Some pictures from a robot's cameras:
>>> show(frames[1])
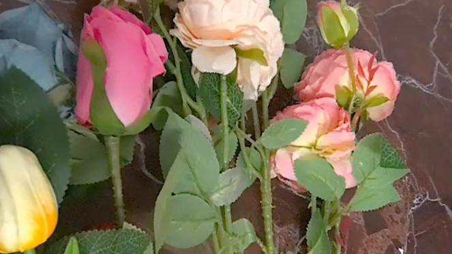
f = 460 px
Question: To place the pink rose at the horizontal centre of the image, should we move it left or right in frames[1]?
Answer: Right

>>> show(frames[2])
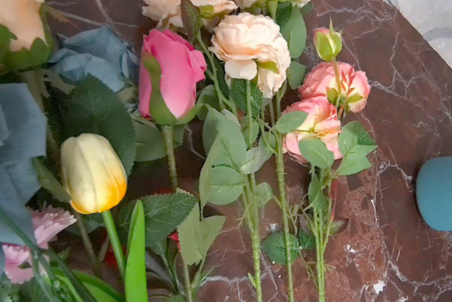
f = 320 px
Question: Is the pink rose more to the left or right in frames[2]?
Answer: Right

